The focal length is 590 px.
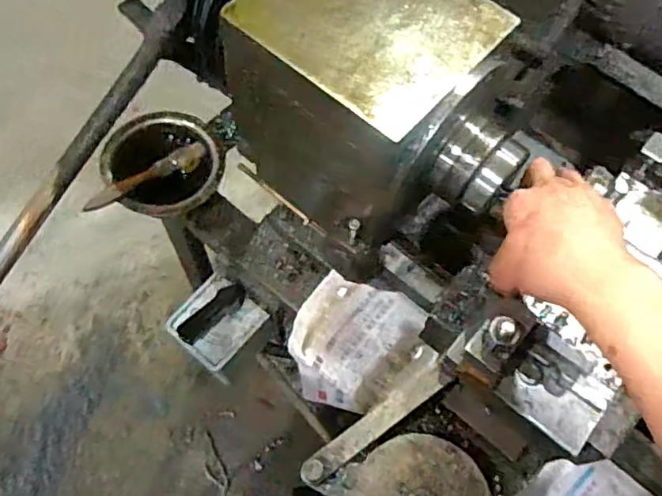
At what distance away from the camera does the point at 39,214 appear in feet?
1.541

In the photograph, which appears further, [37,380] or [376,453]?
[37,380]

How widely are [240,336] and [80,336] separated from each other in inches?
33.52

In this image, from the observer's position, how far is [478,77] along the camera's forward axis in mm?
431

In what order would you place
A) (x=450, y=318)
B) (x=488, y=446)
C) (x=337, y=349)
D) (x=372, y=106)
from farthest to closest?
(x=337, y=349) > (x=450, y=318) > (x=488, y=446) > (x=372, y=106)

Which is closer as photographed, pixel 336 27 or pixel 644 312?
pixel 644 312

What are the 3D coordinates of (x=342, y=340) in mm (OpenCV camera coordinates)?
(13, 101, 645)

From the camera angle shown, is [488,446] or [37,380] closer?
[488,446]

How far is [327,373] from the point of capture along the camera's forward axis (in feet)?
2.190

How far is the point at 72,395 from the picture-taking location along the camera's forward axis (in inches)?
52.00

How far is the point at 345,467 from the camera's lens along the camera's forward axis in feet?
1.420

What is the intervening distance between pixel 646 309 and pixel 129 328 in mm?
1246

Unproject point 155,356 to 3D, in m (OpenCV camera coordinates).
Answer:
(-0.400, 0.248, 1.346)

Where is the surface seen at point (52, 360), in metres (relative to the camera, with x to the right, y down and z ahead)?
(-0.642, 0.260, 1.364)

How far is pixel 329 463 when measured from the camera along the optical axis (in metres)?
0.430

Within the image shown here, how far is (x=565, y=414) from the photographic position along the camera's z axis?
16.69 inches

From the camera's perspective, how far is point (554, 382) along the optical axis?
1.423 feet

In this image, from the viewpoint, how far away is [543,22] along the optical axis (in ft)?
2.009

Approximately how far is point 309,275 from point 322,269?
0.057 ft

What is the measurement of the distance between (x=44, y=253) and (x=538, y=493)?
121.0cm

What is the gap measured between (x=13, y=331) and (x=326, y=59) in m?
1.223

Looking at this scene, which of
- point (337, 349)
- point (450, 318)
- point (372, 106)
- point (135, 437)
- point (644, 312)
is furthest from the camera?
point (135, 437)

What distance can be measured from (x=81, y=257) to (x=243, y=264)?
0.875m
